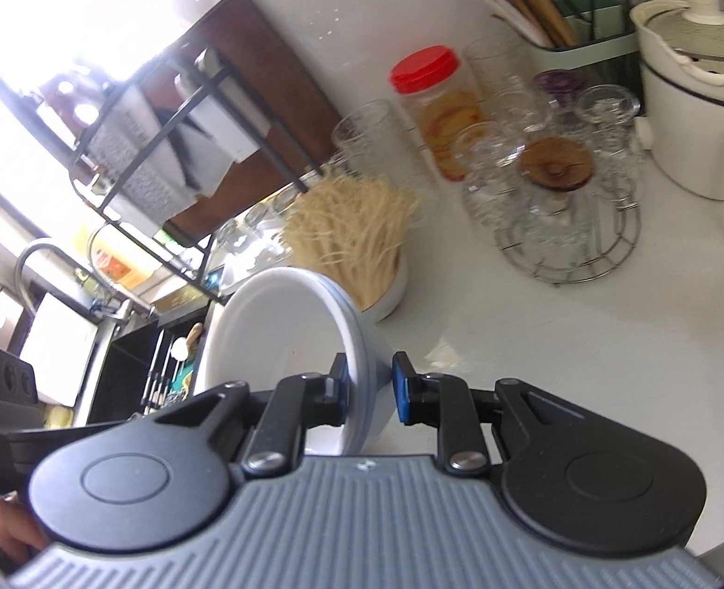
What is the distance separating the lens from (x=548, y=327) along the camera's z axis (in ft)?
0.94

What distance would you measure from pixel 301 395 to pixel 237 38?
449 mm

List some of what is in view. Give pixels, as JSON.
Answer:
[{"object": "glass rack", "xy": [568, 233]}]

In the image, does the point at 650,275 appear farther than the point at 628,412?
Yes

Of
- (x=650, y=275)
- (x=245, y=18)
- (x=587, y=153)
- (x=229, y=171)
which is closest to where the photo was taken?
(x=587, y=153)

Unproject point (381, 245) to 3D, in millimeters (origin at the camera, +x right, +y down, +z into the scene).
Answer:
(19, -49, 339)

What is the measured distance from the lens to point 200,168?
39.9 cm

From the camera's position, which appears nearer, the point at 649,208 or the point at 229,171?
the point at 649,208

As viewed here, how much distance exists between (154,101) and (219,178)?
142 millimetres

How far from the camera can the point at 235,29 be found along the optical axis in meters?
0.32

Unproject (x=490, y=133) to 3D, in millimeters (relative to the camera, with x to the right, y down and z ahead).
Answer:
(110, -137, 258)

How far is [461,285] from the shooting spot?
0.36m

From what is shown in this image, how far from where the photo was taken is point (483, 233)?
1.247 feet

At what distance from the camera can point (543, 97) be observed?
0.26 meters

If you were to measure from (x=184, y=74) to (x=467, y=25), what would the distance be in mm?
360

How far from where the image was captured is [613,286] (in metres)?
0.26

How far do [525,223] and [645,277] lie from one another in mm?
141

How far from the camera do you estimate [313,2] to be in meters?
0.32
